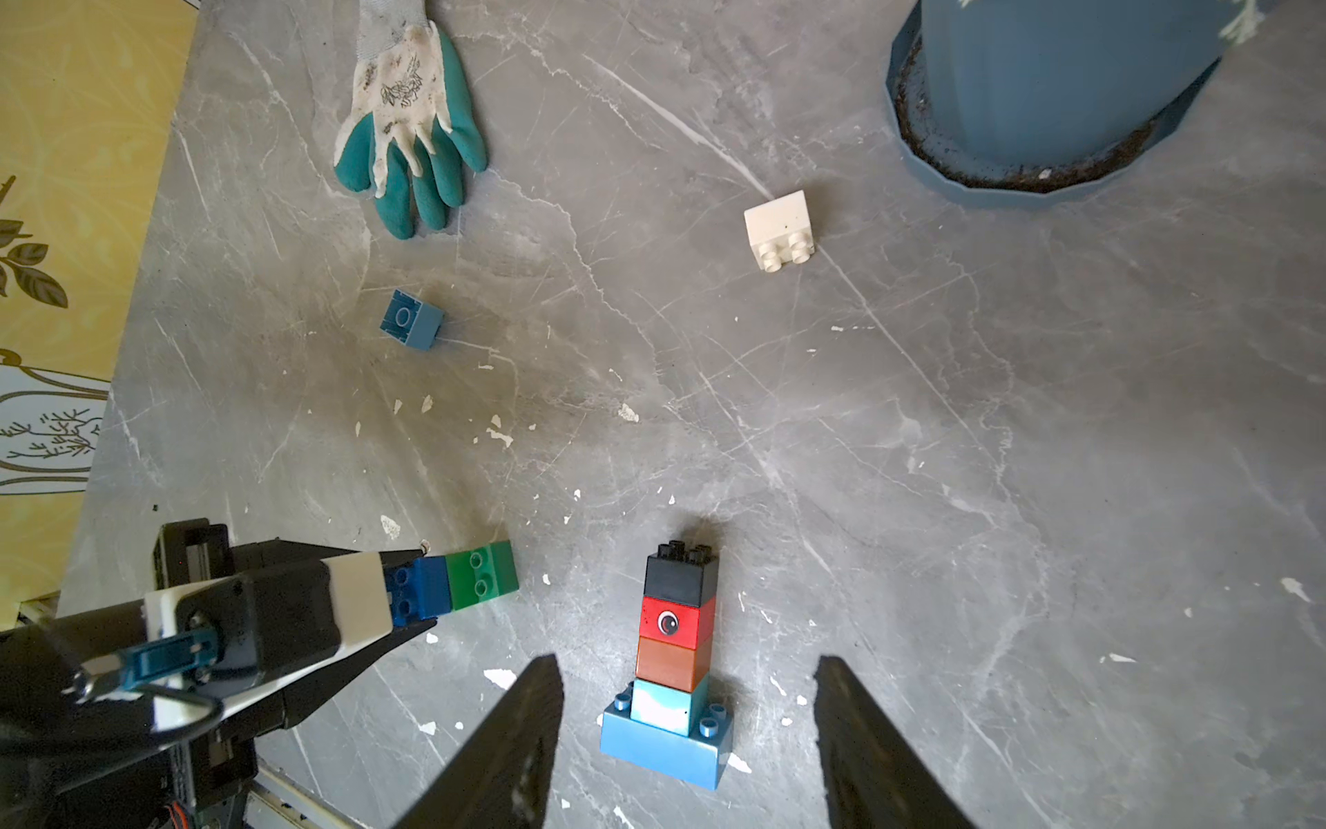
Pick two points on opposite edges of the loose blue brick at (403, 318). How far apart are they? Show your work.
Real size ~ 4.2 cm
Opposite edges: (386, 310), (437, 333)
Size in the image = sqrt((437 - 386)**2 + (333 - 310)**2) = 56 px
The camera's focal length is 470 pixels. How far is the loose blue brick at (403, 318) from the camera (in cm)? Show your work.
Depth = focal length * real size / size in the image = 470 * 4.2 / 56 = 35.2 cm
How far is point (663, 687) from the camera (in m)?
0.234
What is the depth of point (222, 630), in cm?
12.3
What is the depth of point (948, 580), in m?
0.231
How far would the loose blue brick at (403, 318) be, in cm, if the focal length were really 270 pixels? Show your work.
Depth = focal length * real size / size in the image = 270 * 4.2 / 56 = 20.2 cm
